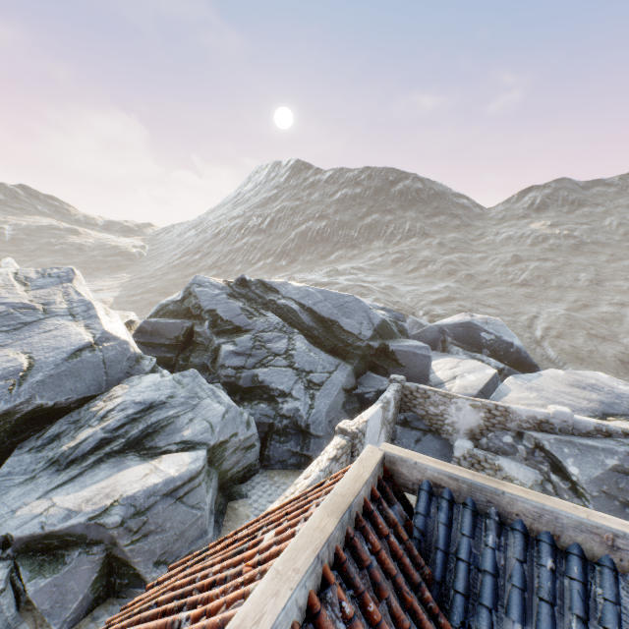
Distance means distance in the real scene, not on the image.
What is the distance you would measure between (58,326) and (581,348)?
45008mm

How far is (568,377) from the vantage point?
17.6 metres

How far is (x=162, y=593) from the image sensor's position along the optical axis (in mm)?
3621

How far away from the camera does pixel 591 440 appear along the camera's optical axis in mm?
11664

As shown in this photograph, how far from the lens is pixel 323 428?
1278 cm

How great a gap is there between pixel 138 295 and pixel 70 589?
3150 inches

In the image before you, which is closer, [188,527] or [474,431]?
[188,527]

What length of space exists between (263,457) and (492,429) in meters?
9.69

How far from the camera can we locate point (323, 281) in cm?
4781

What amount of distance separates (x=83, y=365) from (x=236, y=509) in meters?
7.43

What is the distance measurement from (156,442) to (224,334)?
23.7ft

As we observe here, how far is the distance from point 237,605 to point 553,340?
43070 mm

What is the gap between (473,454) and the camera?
1306 centimetres

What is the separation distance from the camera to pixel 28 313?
1270 cm

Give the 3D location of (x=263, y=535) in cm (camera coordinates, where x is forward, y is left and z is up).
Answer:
(298, 48, -209)

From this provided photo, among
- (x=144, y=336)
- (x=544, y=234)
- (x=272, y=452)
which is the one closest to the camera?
(x=272, y=452)

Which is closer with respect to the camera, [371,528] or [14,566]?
[371,528]

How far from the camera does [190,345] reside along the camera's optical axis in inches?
692

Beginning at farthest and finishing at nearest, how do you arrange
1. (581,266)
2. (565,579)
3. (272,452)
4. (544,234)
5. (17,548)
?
(544,234) → (581,266) → (272,452) → (17,548) → (565,579)

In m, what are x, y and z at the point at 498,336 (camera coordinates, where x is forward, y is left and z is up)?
(21.23, -12.44, -1.49)

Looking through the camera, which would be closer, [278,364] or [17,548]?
[17,548]

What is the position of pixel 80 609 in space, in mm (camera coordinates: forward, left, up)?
(6750, 5031, -6339)

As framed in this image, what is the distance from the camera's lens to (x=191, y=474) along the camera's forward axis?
848 cm
